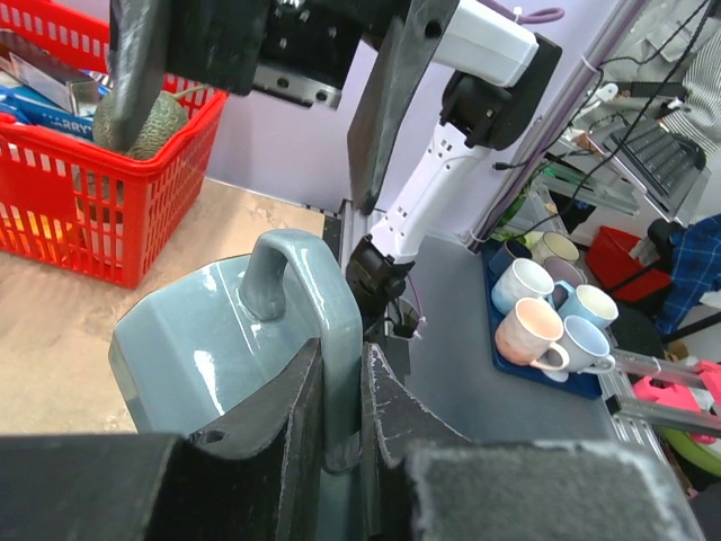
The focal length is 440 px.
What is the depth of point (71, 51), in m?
0.66
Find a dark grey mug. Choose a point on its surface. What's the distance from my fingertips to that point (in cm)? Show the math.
Where the fingertips would meet: pixel (343, 346), depth ≈ 14.8 cm
Dark grey mug: pixel (512, 250), depth ≈ 89.0 cm
Forward = object depth - fingertip depth = 89.0 - 14.8 = 74.2 cm
Right of the fingertips ≈ 30.1 cm
Down from the fingertips ≈ -7.2 cm
Straight-line distance = √(forward² + right² + down²) = √(74.2² + 30.1² + (-7.2)²) = 80.4 cm
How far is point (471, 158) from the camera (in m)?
0.54
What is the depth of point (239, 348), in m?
0.15
